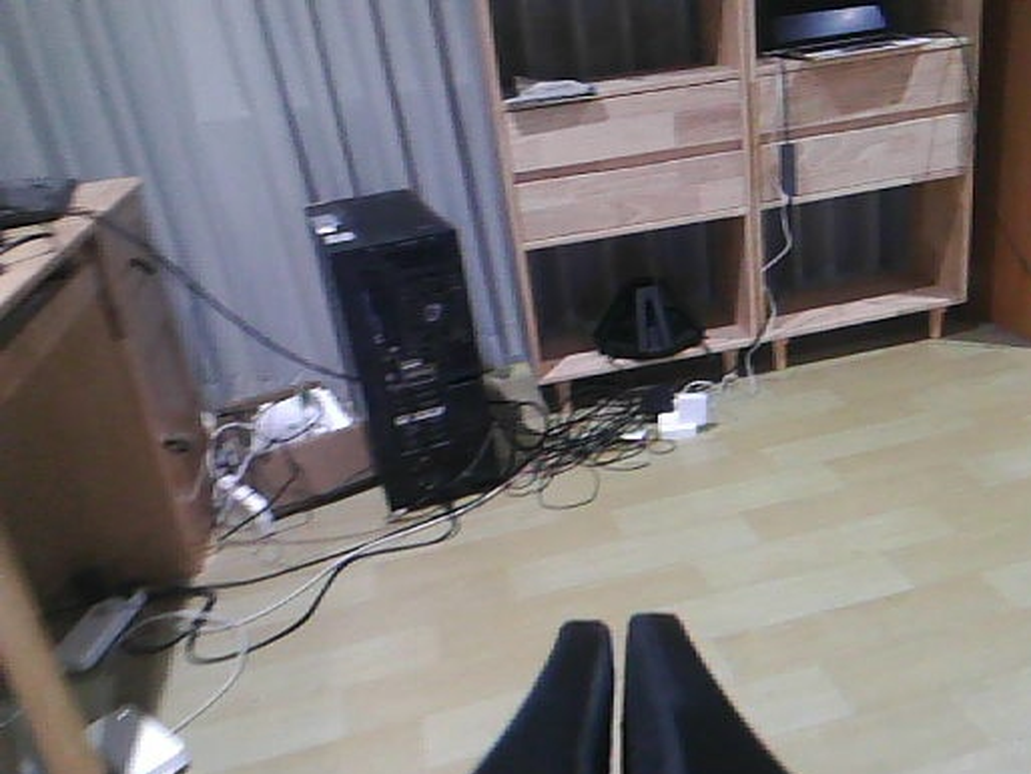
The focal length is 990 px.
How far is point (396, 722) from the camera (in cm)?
153.2
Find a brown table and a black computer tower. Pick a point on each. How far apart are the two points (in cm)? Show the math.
Brown table: at (81, 404), depth ≈ 181.6 cm
Black computer tower: at (404, 341), depth ≈ 199.8 cm
Gap in the image plane ≈ 55.6 cm
Depth gap = 199.8 − 181.6 = 18.2 cm
Distance = √(gap in the image plane² + depth gap²) = √(55.6² + 18.2²) = 58.5 cm
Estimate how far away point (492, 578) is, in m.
1.88
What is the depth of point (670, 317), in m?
2.49
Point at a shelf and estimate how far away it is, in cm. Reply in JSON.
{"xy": [721, 181], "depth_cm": 235.4}
